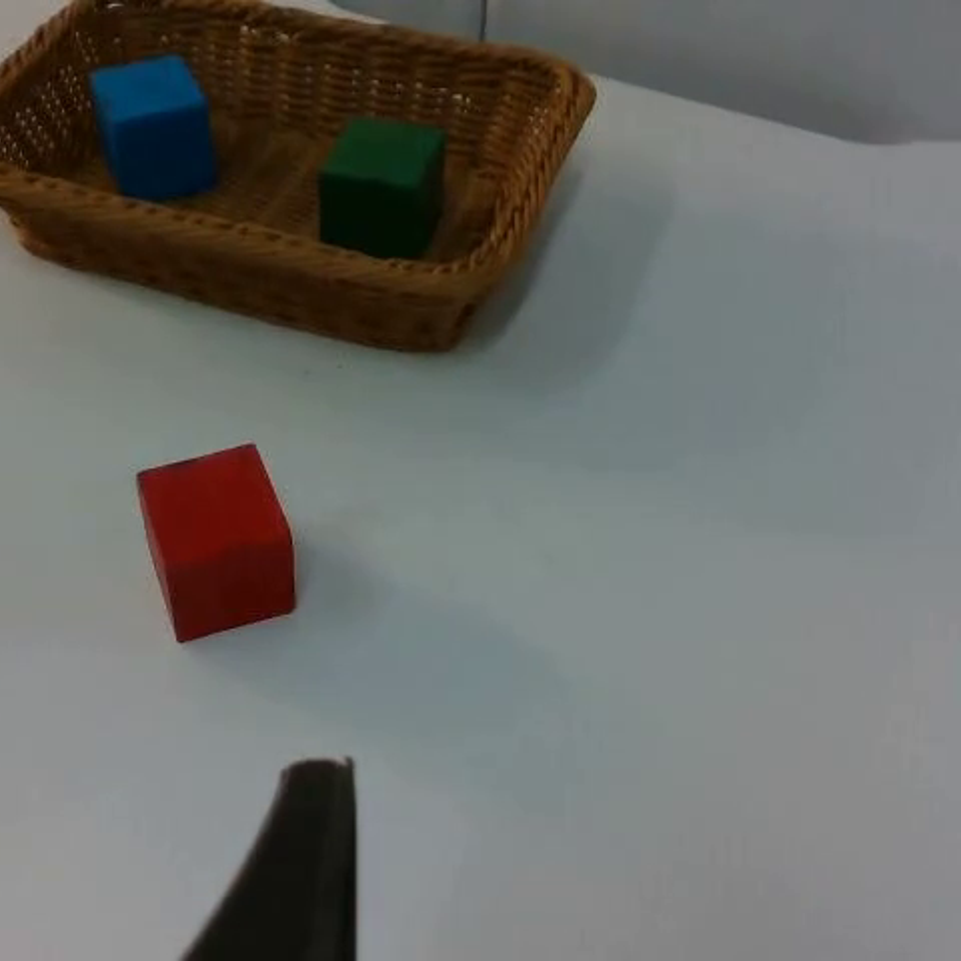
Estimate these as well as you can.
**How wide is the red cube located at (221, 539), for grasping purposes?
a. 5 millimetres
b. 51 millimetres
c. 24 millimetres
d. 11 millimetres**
b

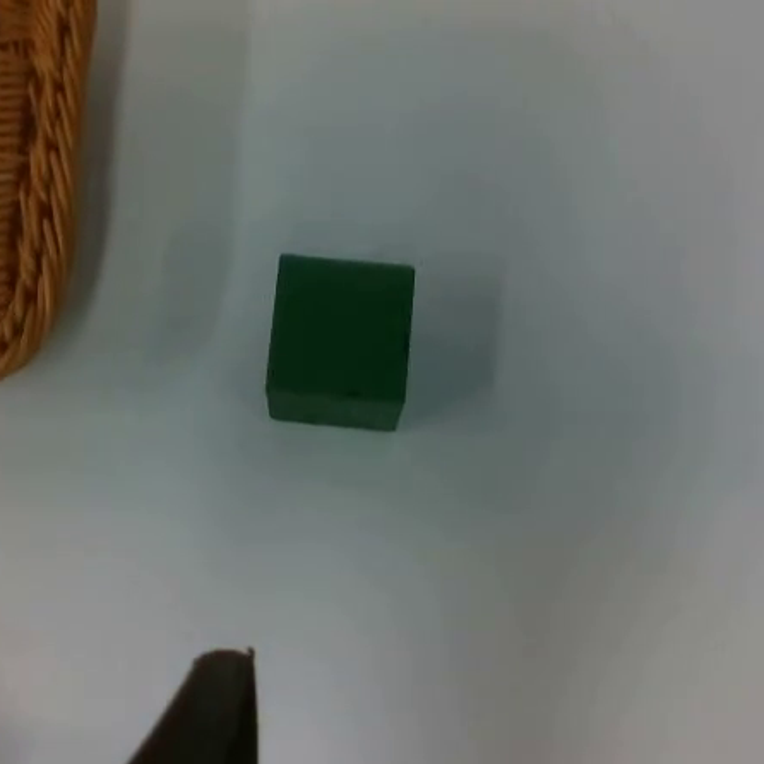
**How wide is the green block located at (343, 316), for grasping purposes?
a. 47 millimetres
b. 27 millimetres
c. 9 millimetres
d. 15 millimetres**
a

